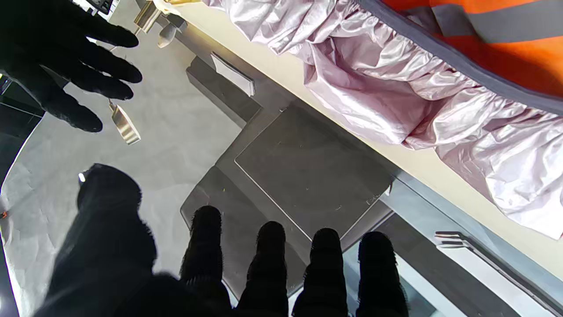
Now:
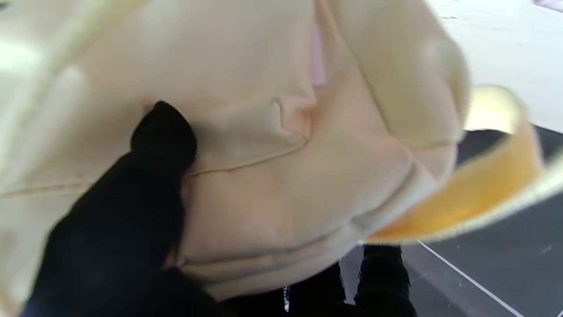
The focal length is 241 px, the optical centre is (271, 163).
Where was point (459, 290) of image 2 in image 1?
[292, 233]
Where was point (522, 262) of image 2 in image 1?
[327, 215]
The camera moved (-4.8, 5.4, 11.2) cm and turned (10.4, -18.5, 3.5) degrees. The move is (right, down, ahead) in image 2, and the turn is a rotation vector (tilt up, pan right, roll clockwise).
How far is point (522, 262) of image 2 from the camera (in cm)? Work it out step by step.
In image 1: (327, 215)
Lens distortion: too large to triangulate
Estimated depth ≈ 31.1 cm
